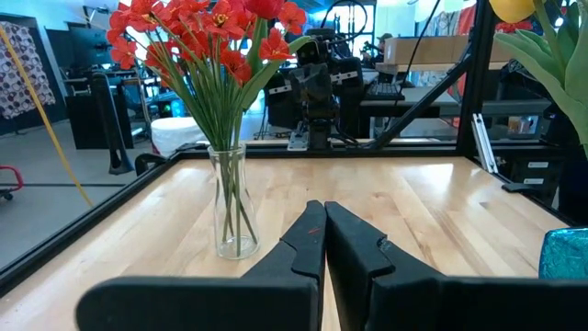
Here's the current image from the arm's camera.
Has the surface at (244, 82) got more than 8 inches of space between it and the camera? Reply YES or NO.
YES
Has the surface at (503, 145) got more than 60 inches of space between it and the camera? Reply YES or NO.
NO
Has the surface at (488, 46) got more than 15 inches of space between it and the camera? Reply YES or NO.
YES
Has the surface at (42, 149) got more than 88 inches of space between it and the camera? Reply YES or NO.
YES
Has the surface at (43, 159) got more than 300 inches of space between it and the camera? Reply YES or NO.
NO
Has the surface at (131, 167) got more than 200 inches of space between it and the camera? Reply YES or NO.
NO
